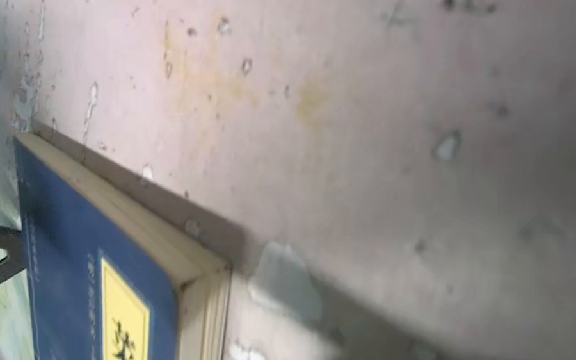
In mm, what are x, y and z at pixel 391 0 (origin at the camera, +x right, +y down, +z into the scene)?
(16, -28, 77)

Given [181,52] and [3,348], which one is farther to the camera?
[3,348]

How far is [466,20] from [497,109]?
1.3 cm

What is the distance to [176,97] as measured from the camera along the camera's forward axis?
0.114 m

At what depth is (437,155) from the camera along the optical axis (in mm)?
79

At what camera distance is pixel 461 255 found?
0.080 m

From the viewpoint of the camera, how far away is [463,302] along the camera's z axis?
0.081 meters

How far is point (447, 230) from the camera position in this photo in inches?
3.16

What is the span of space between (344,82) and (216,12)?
0.116 feet

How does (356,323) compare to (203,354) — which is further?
(203,354)

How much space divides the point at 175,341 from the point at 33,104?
129mm

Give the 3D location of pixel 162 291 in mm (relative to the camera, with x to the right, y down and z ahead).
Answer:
(-31, 26, 105)

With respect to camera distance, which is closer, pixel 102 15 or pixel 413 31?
pixel 413 31

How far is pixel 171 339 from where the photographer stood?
0.106 meters

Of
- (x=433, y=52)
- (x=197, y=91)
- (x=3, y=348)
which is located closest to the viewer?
(x=433, y=52)

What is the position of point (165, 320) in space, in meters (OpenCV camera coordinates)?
(-0.031, 0.033, 0.106)

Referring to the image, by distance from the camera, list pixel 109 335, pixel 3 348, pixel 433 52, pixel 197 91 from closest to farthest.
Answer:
pixel 433 52 < pixel 197 91 < pixel 109 335 < pixel 3 348

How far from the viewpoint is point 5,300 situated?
0.874ft

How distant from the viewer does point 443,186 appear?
7.9 centimetres

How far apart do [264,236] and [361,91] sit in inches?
1.56

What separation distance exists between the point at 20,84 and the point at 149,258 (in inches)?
5.03

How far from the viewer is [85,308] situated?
0.460 feet

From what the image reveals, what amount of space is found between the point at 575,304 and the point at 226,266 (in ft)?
0.225
